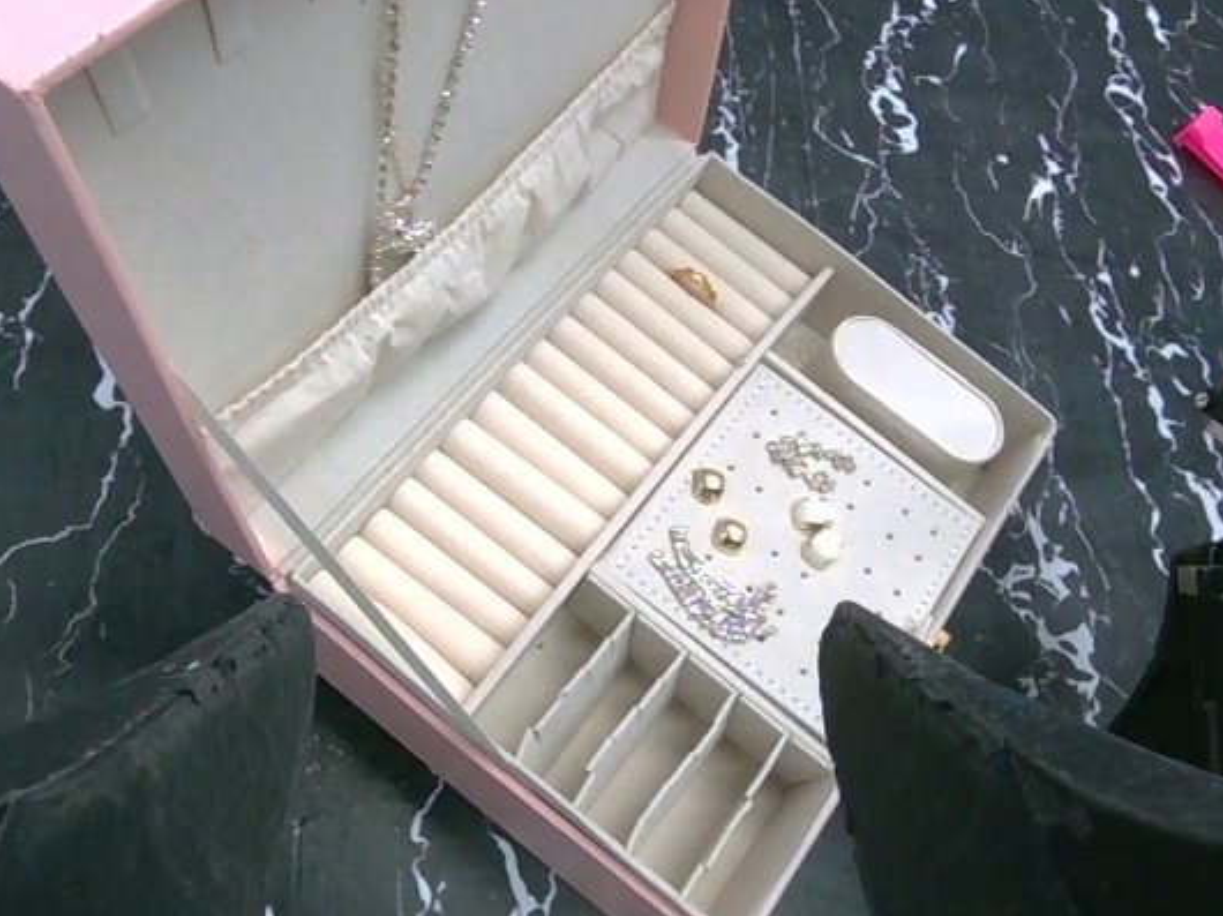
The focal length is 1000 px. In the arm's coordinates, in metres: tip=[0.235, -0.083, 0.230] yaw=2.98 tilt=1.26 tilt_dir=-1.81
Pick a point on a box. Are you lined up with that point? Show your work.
Box: at (485, 441)
Going straight down, the gripper lands at: (444, 761)
Error right in the picture ≈ 0.008 m
Error up in the picture ≈ 0.102 m
Picture right, in the arm's axes = (cos(yaw), sin(yaw)) = (cos(2.98), sin(2.98)) = (-0.987, 0.161)
Picture up, in the arm's axes = (-sin(yaw), cos(yaw)) = (-0.161, -0.987)
Move = error right · picture right + error up · picture up = 0.008 · (-0.987, 0.161) + 0.102 · (-0.161, -0.987) = (-0.024, -0.099) m
New position = tip + move = (0.235, -0.083) + (-0.024, -0.099) = (0.211, -0.182) m
Length of the move = √((-0.024)² + (-0.099)²) = 0.102 m
Lined up (within 0.02 m)? 0.102 ≥ 0.02, so no
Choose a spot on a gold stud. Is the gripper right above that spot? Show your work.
Gold stud: at (730, 534)
Going straight down, the gripper lands at: (444, 761)
Error right in the picture ≈ 0.088 m
Error up in the picture ≈ 0.072 m
Picture right, in the arm's axes = (cos(yaw), sin(yaw)) = (cos(2.98), sin(2.98)) = (-0.987, 0.161)
Picture up, in the arm's axes = (-sin(yaw), cos(yaw)) = (-0.161, -0.987)
Move = error right · picture right + error up · picture up = 0.088 · (-0.987, 0.161) + 0.072 · (-0.161, -0.987) = (-0.098, -0.057) m
New position = tip + move = (0.235, -0.083) + (-0.098, -0.057) = (0.137, -0.140) m
Length of the move = √((-0.098)² + (-0.057)²) = 0.113 m
Lined up (within 0.02 m)? 0.113 ≥ 0.02, so no
